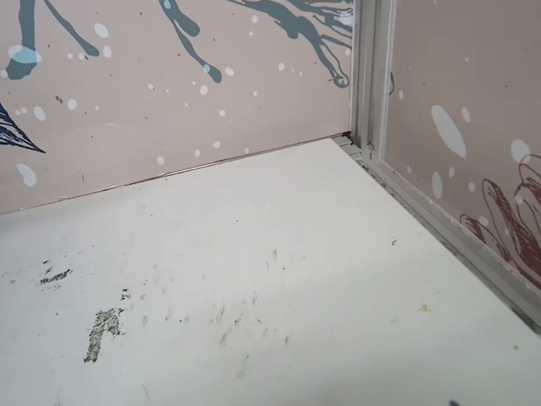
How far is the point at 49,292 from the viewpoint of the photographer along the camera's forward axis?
0.30 m

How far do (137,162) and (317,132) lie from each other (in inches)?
10.08

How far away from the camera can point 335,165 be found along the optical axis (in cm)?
43.0

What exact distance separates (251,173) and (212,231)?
0.11m

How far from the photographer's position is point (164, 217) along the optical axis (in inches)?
14.82

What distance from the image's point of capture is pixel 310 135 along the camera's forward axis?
52.4cm

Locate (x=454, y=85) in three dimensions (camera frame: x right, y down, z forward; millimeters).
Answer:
(180, -106, 357)

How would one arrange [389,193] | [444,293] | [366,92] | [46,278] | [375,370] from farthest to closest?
[366,92]
[389,193]
[46,278]
[444,293]
[375,370]

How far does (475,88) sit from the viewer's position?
0.33m

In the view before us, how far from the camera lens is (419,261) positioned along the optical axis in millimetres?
287

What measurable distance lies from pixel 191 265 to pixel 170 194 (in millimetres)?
128

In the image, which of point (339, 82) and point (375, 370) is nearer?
point (375, 370)

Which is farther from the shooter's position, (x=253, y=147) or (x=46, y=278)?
(x=253, y=147)

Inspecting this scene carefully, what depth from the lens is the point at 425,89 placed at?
1.313 ft

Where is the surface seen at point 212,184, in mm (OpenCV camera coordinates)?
(-70, -20, 424)

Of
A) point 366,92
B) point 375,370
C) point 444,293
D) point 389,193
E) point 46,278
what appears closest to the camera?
point 375,370

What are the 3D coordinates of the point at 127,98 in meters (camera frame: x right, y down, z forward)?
(-0.178, -0.120, 0.445)

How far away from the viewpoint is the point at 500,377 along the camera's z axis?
20.4 centimetres

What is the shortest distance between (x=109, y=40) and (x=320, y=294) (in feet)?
1.17

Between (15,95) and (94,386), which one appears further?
(15,95)

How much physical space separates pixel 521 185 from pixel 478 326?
13.6 cm

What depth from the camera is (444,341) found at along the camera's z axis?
8.96 inches

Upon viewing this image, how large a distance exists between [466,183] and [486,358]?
0.649 ft
